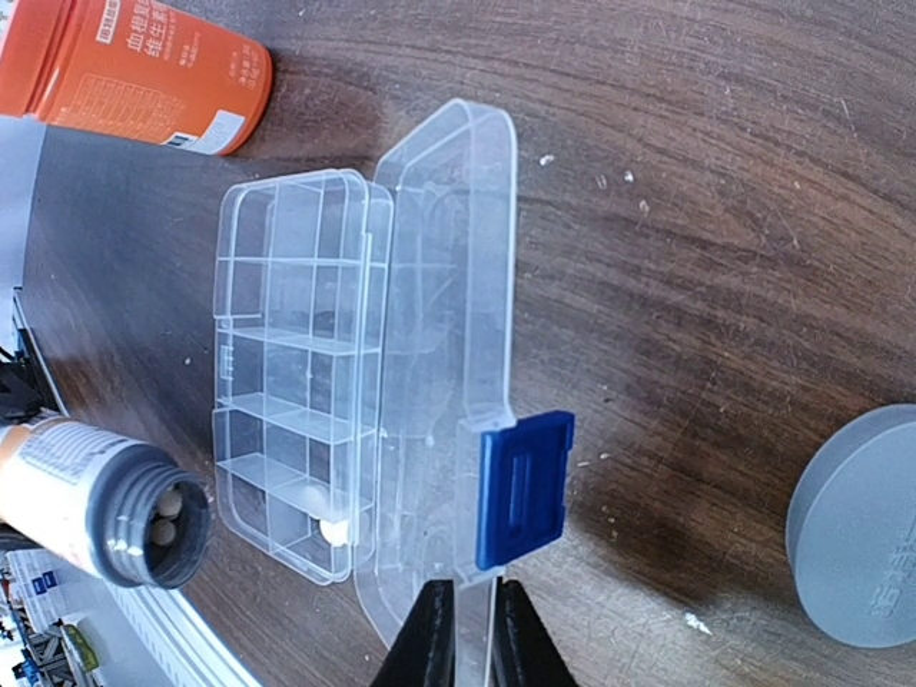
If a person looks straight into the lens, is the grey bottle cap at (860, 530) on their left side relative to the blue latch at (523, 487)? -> Yes
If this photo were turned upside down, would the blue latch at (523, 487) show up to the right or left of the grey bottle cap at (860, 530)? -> Right
